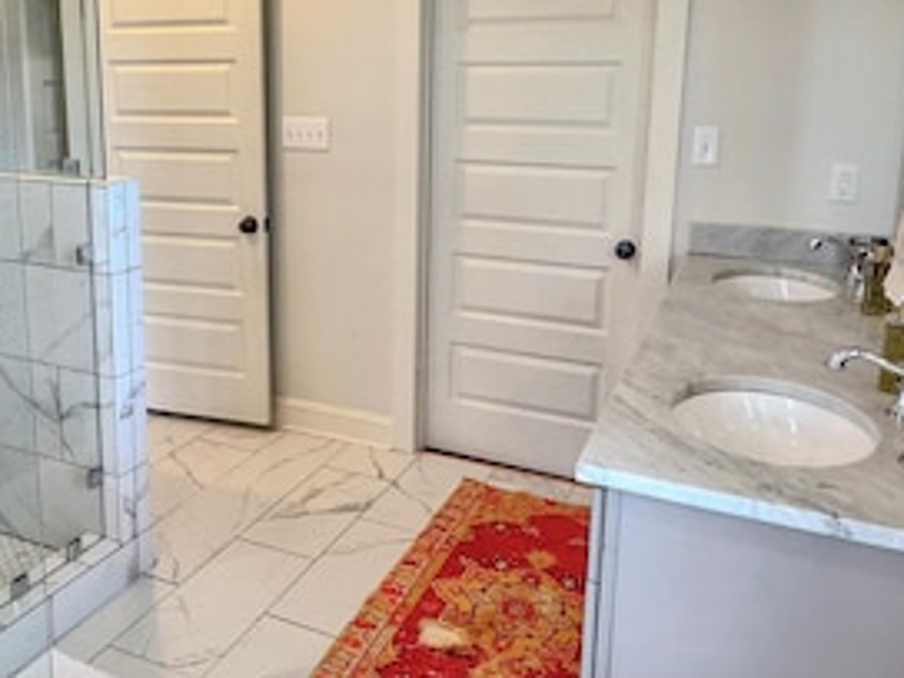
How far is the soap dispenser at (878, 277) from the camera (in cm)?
219.3
